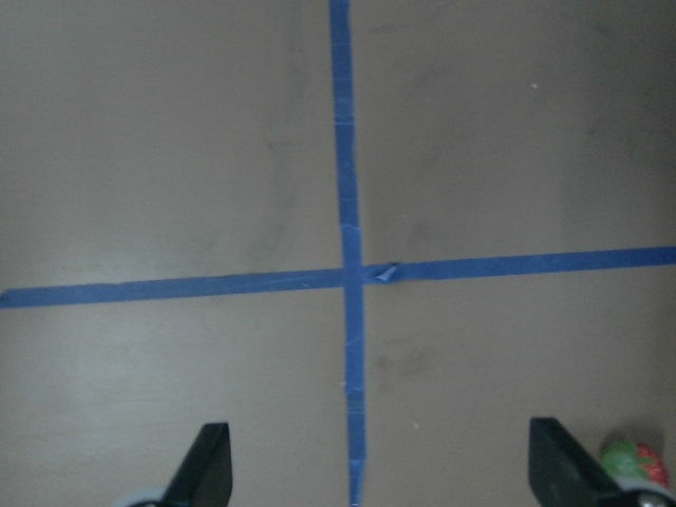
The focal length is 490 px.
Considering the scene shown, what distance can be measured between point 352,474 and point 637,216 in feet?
0.666

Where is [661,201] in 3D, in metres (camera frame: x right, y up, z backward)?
(0.166, 0.028, -0.252)

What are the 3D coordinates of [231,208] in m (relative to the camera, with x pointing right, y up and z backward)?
(-0.053, 0.023, -0.243)

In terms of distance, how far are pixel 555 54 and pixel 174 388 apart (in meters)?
0.254

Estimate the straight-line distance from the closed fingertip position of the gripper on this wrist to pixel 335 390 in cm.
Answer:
10.0

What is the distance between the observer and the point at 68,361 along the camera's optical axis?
0.820ft

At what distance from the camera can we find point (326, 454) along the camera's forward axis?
0.866 ft

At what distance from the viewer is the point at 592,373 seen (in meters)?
0.264

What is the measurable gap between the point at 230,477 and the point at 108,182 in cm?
15.9

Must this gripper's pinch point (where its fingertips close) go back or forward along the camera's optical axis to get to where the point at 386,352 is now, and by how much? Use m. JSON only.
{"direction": "forward", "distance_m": 0.097}

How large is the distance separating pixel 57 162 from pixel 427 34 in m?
0.188

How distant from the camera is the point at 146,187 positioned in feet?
0.785

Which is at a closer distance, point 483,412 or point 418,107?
point 418,107

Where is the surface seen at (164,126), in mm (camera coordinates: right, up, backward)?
(-84, 62, -236)

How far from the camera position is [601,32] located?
0.782 ft

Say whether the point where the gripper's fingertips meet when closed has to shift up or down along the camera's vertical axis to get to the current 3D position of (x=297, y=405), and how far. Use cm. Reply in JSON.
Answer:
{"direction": "down", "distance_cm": 2.1}

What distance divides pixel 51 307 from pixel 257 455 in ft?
0.427

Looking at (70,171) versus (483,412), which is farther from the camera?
(483,412)

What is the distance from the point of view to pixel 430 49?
0.236 metres

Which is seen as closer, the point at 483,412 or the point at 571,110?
the point at 571,110

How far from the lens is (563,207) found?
0.250 m

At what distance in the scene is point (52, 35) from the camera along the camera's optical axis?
22.8cm

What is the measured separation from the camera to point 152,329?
250 mm

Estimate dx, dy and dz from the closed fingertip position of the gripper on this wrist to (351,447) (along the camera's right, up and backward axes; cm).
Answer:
(-0.6, -4.6, -10.4)

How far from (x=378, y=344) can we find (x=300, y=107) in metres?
0.126
